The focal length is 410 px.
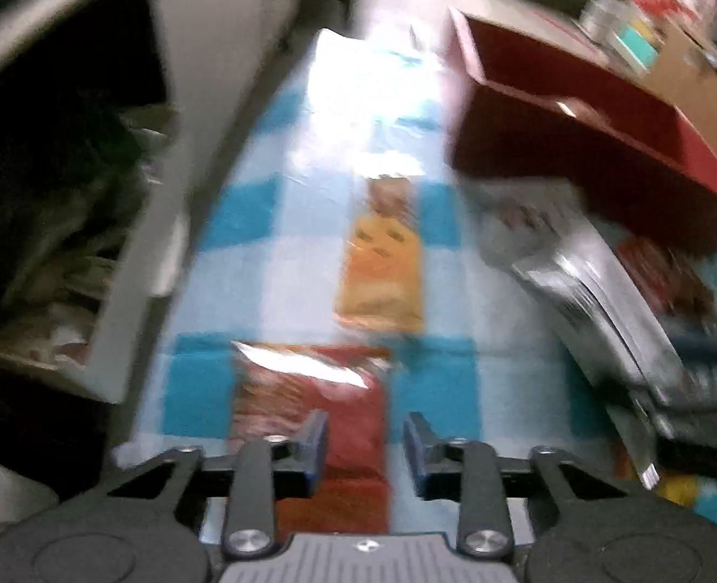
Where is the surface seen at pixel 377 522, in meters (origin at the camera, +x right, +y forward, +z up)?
(0.008, 0.152, -0.098)

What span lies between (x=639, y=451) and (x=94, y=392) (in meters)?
0.342

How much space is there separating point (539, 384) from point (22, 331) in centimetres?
37.7

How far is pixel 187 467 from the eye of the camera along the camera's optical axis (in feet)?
0.264

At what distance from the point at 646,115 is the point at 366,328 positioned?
0.411m

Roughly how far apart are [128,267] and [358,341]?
0.666 ft

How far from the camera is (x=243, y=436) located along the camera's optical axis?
0.553 feet

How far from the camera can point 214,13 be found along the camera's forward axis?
34.6 cm

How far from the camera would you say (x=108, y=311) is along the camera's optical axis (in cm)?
25.3

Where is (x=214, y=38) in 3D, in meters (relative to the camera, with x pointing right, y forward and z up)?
(-0.161, 0.369, 0.287)

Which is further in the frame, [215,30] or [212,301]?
[215,30]

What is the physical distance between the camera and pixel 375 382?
0.601ft

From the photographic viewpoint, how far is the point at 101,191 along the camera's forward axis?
0.275 m

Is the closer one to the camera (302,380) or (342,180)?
(302,380)

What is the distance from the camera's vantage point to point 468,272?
22.7 centimetres

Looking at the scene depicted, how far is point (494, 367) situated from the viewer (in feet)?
0.657

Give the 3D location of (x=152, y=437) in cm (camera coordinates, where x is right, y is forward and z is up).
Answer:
(-10.5, 17.6, -7.1)

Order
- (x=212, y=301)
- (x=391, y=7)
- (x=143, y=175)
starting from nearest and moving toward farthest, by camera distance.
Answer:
(x=212, y=301) < (x=143, y=175) < (x=391, y=7)

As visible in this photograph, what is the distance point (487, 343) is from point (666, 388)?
0.098 metres

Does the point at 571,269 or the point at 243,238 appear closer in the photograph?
the point at 571,269

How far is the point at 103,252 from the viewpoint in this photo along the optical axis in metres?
0.309

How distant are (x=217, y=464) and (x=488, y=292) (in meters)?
0.178

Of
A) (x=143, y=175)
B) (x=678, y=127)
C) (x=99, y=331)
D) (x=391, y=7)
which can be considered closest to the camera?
(x=99, y=331)
